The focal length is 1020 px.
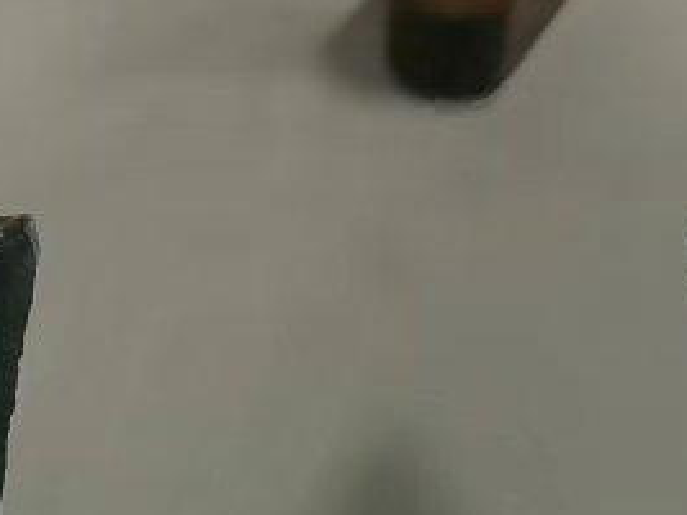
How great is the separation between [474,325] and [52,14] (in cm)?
11.1

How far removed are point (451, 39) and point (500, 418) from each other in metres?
0.067

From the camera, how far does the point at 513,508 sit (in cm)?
13.1

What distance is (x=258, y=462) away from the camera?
0.135m

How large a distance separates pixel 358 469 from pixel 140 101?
83 mm

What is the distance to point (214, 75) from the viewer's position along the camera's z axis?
0.616 feet

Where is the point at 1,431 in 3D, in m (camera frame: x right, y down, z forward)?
(-0.031, 0.016, 0.091)

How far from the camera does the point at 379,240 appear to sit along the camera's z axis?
6.32 inches

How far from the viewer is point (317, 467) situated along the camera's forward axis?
0.135m

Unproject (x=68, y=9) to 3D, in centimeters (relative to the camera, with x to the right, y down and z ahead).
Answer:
(-5.7, -5.1, 20.3)

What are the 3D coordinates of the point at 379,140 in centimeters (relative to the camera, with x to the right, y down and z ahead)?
(0.6, -2.0, 17.6)

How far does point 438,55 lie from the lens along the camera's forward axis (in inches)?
6.88

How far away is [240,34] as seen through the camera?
196mm

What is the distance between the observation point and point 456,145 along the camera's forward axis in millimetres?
174

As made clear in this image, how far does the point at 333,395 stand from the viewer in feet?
0.467
